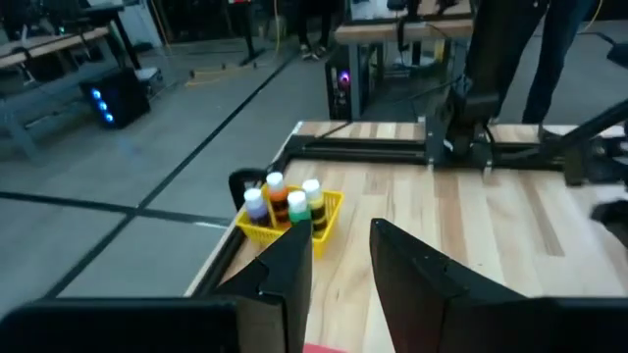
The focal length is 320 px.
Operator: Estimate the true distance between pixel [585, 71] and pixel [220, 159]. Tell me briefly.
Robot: It's about 3.40 m.
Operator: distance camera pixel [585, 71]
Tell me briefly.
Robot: I'd say 2.93 m.
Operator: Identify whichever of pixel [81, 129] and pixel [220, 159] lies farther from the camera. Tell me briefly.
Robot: That's pixel [81, 129].
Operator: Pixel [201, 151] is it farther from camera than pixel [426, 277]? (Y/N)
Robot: Y
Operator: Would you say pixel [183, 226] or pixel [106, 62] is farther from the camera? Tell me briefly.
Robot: Pixel [106, 62], by depth.
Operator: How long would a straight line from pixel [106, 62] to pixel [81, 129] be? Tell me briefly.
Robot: Just about 0.76 m.
